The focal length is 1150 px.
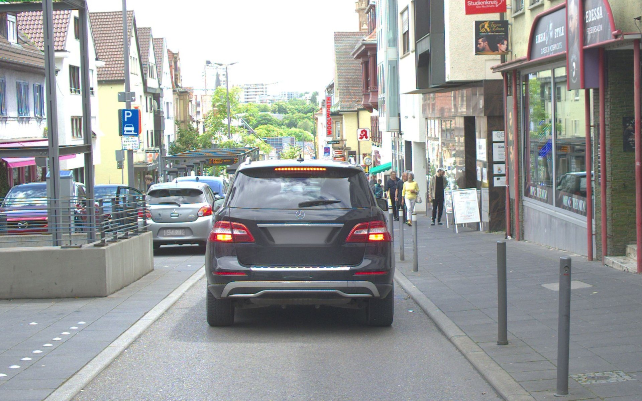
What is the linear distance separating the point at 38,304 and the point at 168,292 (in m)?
1.96

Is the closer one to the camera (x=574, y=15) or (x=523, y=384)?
(x=523, y=384)

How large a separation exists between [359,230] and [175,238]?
12333 millimetres

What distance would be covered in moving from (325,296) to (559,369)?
2619mm

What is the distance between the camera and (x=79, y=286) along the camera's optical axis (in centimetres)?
1455

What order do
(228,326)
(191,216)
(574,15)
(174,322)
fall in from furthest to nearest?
(191,216) > (574,15) > (174,322) > (228,326)

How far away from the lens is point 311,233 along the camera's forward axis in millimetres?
10975

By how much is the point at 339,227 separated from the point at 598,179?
24.7 ft

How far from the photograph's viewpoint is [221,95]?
65082 mm

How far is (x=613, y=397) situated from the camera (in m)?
7.79

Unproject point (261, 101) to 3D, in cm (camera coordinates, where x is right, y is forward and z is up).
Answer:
(-326, 6535, 541)

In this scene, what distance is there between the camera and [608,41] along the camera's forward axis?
1572 centimetres

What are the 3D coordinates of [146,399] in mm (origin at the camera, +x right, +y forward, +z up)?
(-1205, 8021, -1414)

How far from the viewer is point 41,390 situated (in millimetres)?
8287

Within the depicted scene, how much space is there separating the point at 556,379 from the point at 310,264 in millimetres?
3077

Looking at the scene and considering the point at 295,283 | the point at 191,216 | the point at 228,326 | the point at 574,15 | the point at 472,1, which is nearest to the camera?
the point at 295,283

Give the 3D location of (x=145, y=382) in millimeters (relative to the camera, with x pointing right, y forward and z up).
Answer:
(-1319, 8749, -1416)

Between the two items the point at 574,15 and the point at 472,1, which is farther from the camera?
the point at 472,1

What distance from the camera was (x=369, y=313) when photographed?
11.8 meters

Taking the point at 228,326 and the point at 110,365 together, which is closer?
the point at 110,365

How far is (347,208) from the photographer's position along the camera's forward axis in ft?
36.6

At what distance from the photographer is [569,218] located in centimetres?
2015

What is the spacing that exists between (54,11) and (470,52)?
46.1 ft
